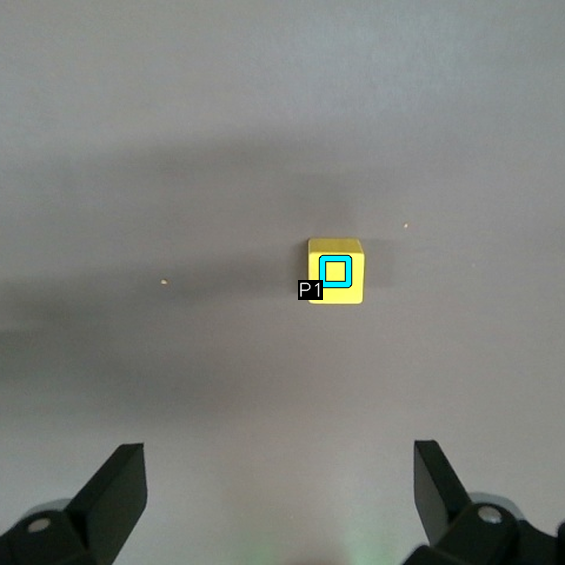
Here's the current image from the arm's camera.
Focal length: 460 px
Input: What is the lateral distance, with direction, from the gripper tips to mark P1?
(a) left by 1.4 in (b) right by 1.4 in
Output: b
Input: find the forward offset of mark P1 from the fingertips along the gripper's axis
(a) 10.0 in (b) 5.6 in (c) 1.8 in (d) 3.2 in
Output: a
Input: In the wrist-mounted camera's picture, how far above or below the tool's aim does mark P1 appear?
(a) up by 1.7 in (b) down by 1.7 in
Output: a
